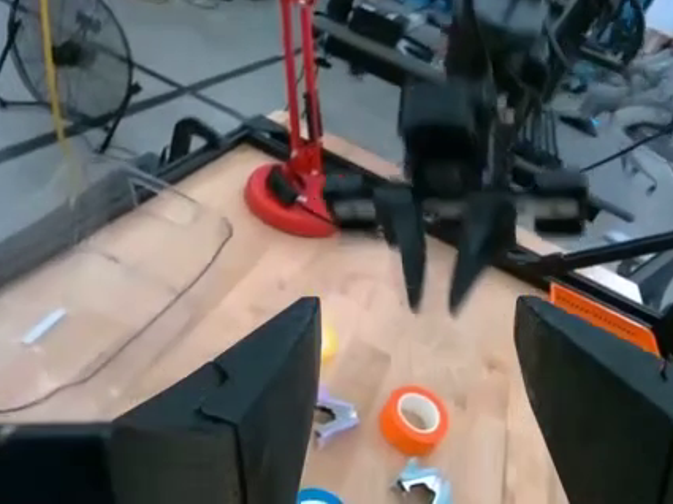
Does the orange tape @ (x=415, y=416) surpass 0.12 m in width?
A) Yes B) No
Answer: B
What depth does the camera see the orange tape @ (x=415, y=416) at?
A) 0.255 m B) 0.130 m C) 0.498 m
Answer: C
